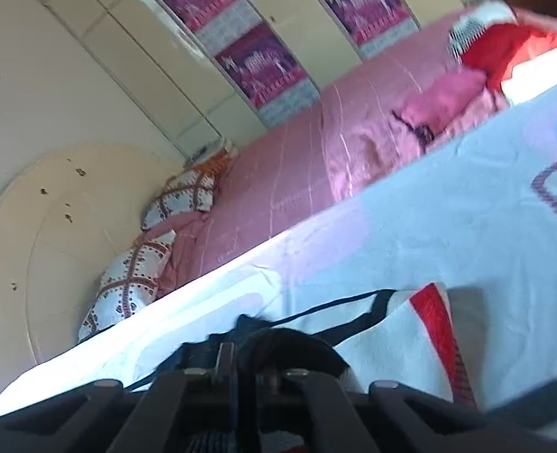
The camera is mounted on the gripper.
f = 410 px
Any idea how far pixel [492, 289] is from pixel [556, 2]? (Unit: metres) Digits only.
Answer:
3.3
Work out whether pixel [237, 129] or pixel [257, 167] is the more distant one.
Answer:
pixel [237, 129]
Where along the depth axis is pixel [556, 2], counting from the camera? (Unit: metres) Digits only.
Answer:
2.2
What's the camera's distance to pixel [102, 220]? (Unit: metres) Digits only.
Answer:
1.7
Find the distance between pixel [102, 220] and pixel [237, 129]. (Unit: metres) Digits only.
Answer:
1.2
